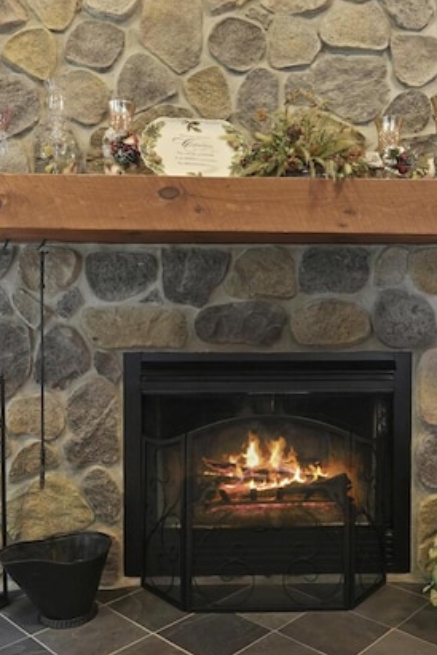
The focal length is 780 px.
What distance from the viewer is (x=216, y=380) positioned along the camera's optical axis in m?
2.64

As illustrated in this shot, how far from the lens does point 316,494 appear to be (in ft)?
8.78

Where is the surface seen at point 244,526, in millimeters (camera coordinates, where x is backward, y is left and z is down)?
(-2641, -92, 669)

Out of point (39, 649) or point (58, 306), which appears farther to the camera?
point (58, 306)

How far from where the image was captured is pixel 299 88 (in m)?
2.57

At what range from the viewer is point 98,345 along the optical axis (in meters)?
2.68

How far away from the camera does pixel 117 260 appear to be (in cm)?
268

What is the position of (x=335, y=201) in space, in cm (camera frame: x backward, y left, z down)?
(-219, -33, -36)

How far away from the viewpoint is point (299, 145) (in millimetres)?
2292

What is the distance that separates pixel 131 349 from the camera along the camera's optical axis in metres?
2.68

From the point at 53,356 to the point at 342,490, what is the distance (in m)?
1.06

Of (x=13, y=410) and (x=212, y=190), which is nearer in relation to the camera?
(x=212, y=190)

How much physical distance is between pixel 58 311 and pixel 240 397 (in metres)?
0.68

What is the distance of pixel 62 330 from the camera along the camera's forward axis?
2671 mm

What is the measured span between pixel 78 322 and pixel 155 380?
33cm

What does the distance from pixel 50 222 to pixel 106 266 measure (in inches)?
20.7

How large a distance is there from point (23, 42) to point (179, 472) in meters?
1.53

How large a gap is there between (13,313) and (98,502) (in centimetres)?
70

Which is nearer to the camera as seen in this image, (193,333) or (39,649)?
(39,649)

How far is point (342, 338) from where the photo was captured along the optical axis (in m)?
2.69

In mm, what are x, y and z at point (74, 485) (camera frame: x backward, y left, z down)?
(-2676, 485, 532)
